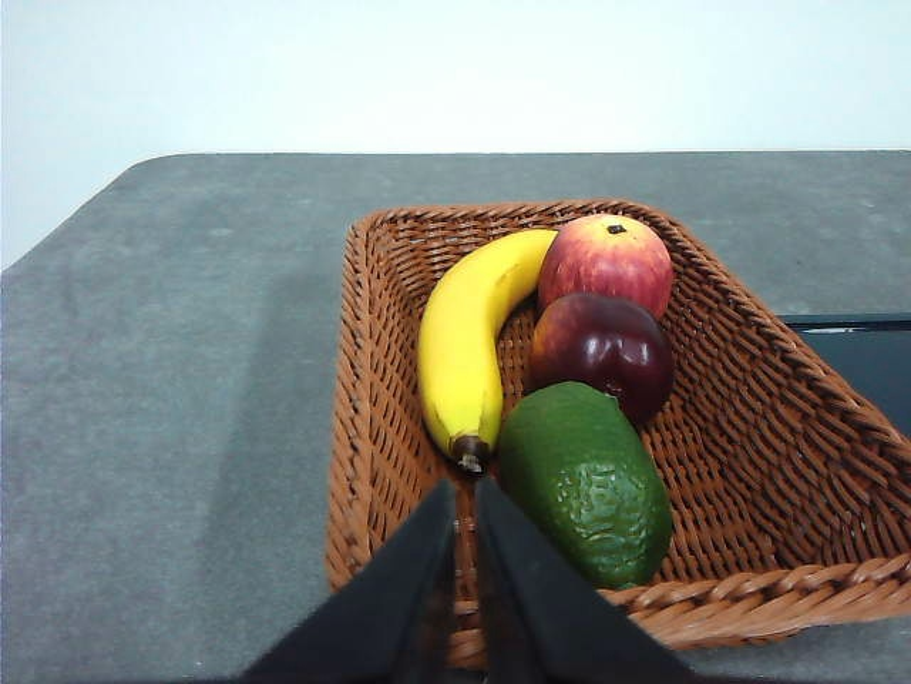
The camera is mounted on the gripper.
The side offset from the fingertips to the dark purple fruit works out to 2.3 inches to the right.
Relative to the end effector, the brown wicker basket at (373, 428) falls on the left.
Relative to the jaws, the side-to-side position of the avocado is 1.5 inches to the right.
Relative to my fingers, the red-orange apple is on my right.
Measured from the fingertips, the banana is 7.0 inches away.
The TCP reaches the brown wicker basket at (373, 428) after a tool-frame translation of 1.3 inches to the left, 1.4 inches down and 3.7 inches forward.
